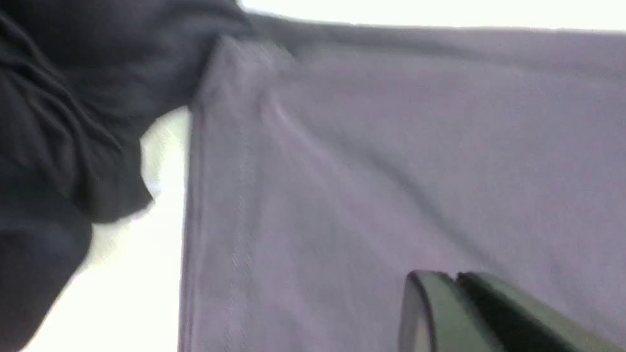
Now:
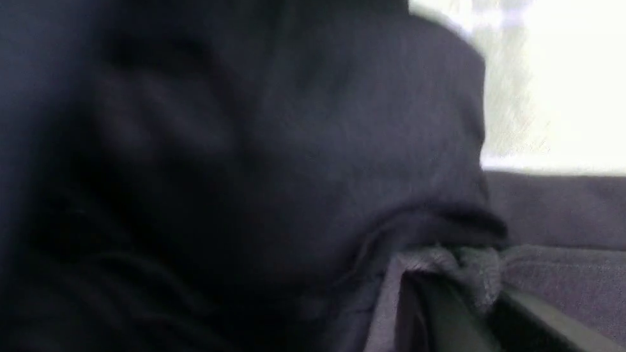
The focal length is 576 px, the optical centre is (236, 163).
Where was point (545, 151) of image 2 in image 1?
out of view
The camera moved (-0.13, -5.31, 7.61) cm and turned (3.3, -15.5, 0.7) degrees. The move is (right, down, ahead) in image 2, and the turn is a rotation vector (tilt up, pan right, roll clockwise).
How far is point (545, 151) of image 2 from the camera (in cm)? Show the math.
Match in image 1: out of view, so can't triangulate
Estimated depth ~ 14.9 cm
